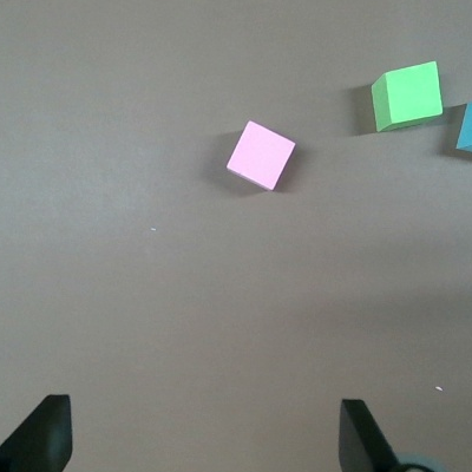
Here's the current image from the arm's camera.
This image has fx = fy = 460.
left or right the pink block @ [261, 155]: right
end effector to the pink block @ [261, 155] axial: 0.378 m
gripper-frame up/down to the pink block @ [261, 155]: 0.138 m up
